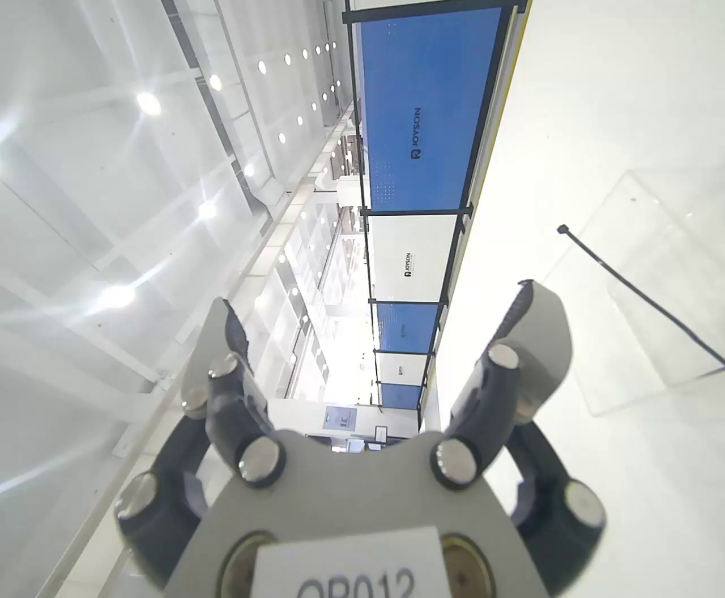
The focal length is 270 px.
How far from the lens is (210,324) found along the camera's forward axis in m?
0.102

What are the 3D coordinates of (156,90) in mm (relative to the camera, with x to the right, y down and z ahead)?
(-2383, -2245, 2826)

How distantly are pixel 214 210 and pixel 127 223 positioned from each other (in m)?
1.197

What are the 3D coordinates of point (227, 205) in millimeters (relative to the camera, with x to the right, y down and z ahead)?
(-2175, -1293, 3973)

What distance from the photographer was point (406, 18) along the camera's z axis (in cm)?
152.9

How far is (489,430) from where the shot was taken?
0.212ft

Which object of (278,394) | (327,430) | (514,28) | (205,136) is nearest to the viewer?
(514,28)

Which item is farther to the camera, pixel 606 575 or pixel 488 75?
pixel 488 75

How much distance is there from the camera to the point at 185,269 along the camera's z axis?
3.388 meters

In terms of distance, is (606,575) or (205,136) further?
(205,136)

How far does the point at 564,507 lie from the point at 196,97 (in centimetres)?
469.5

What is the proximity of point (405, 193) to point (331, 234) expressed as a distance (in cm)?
438.6

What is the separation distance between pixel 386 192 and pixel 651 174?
2.372 m

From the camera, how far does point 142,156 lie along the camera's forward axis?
2.759 metres

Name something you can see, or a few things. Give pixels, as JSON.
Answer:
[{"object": "clear sheet", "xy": [640, 227]}, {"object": "zip tie", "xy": [623, 277]}]

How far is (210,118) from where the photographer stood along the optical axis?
3540mm

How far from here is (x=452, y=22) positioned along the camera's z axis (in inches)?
59.60

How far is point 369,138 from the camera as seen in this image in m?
2.068
